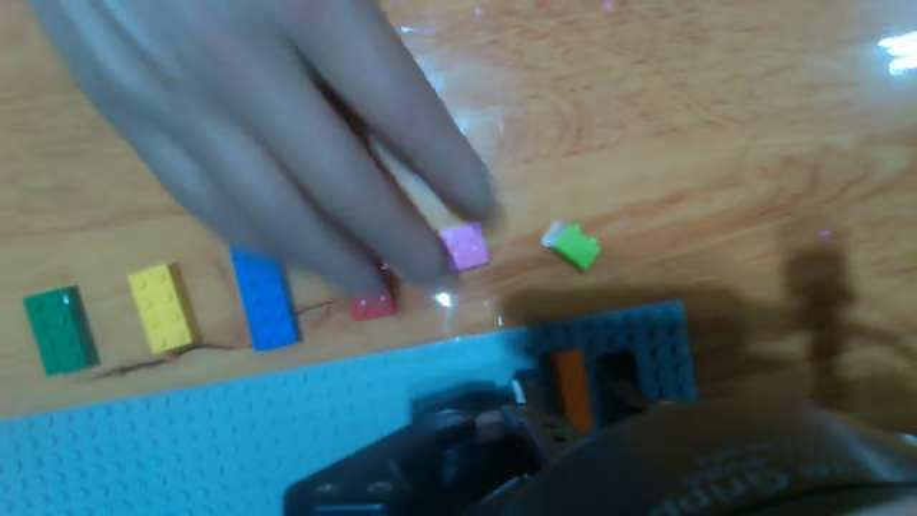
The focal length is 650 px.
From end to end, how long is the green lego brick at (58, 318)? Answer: 3.1 centimeters
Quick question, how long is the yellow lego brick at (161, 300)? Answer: 3.2 centimeters
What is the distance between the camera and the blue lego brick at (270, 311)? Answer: 25.3 centimeters
